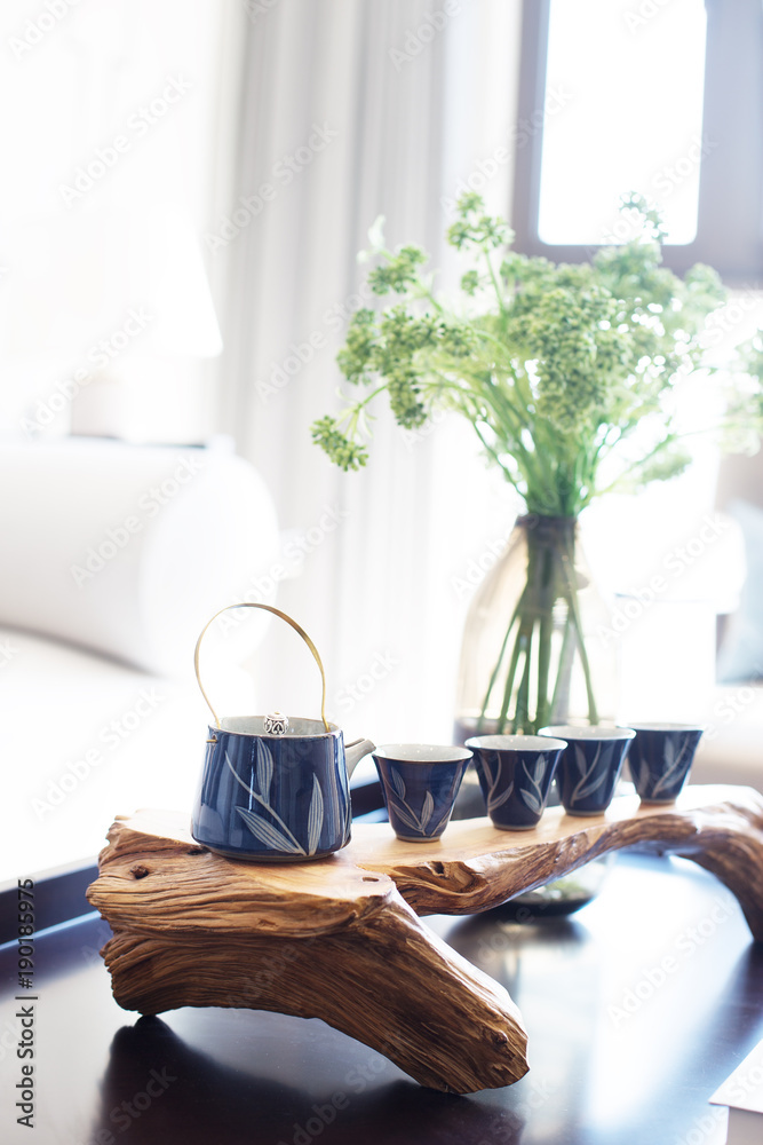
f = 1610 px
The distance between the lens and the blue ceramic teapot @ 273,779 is 91 cm.
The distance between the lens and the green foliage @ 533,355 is 121 cm.
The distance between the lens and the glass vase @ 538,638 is 126 cm.
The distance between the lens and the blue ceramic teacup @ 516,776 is 103 cm.
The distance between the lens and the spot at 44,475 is 165 cm.
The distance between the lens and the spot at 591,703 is 126 cm.
